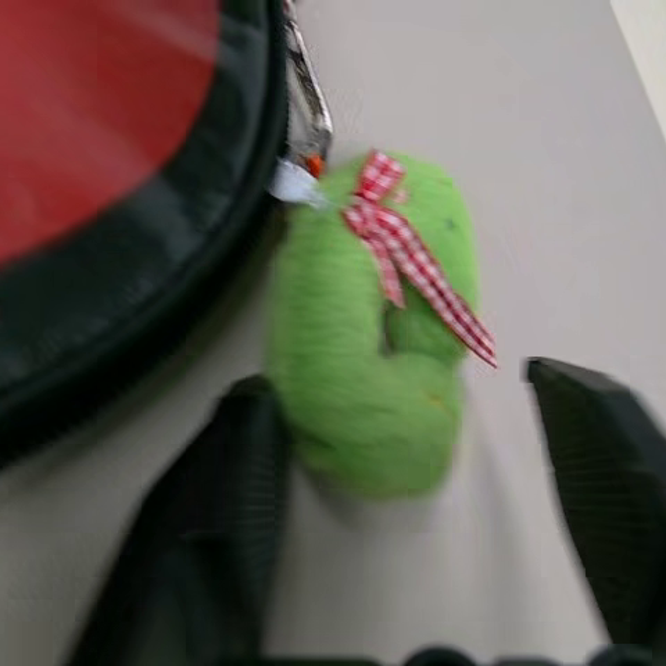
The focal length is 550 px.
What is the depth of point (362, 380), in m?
0.088
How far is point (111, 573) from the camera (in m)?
0.062
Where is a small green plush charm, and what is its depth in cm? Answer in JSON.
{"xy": [372, 325], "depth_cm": 9.3}
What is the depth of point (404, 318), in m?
0.102
